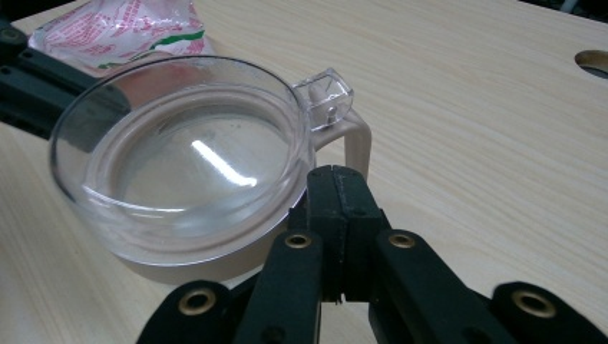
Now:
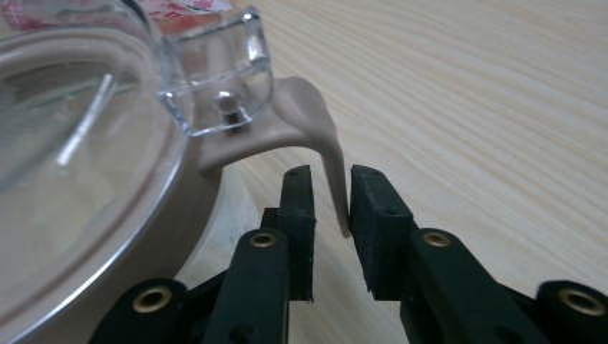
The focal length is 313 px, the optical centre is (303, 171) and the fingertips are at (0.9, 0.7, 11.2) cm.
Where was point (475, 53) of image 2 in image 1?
[403, 91]
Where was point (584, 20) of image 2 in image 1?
[473, 68]
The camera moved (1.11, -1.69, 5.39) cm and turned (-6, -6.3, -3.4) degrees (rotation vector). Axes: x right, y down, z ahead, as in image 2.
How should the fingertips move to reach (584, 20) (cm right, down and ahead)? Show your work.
Match in image 1: (473, 68)
Lens distortion: small
Corrected for the turn = (473, 68) rotated by (6, 6.3, 3.4) degrees = (537, 34)
Shift in x = 537 - 584 = -47 px
Pixels from centre = 537 - 303 = 234 px
Depth = (focal length * move right - pixels from centre * move ahead) / shift = (313 * 1.11 - 234 * 5.39) / (-47) = (347.43 - 1261.26) / (-47) = -913.83 / (-47) = 19.4 cm
Right of the camera = (x - centre x) * depth / focal length = (584 - 303) * 19.4 / 313 = 17.4 cm
Down from the camera = (y - centre y) * depth / focal length = (20 - 171) * 19.4 / 313 = -9.4 cm
Offset = (right, down, depth) - fingertips = (17.4, -9.4, 19.4) - (0.9, 0.7, 11.2) = (16.5, -10.1, 8.2) cm
Would the fingertips close on that exact spot? no
